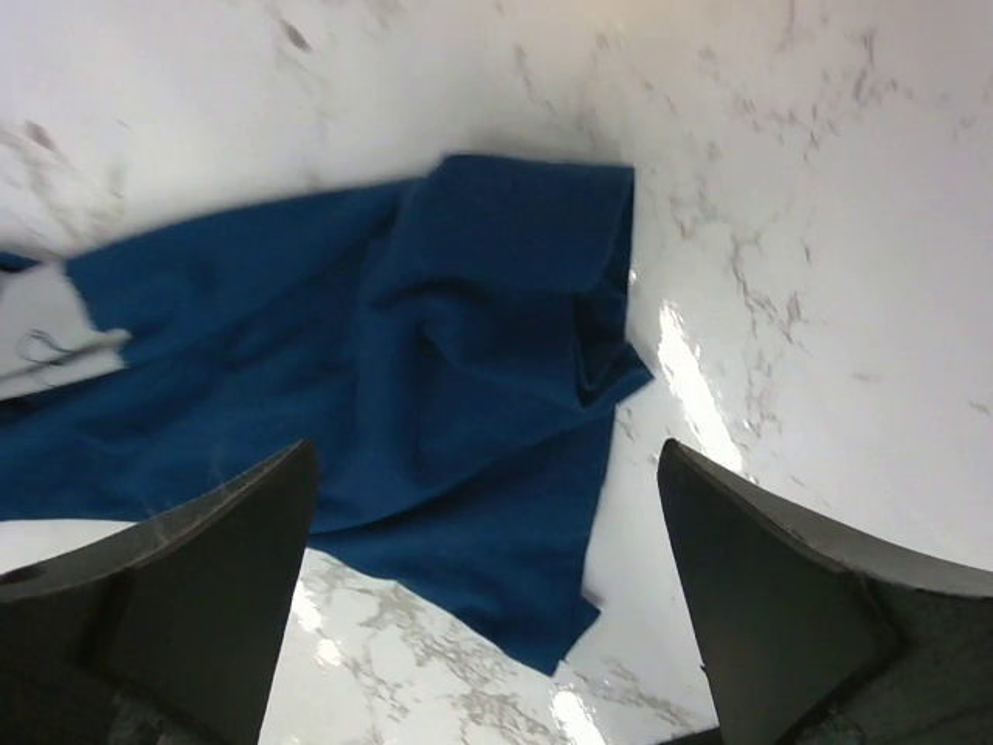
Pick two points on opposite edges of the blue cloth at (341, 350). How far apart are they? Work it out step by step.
Physical size: about 24.1 cm
Edge pixels: (67, 273), (610, 427)
Apparent size = sqrt((610 - 67)^2 + (427 - 273)^2) = 564 px
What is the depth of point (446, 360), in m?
0.24
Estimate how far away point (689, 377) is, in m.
0.25
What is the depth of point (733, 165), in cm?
23.1
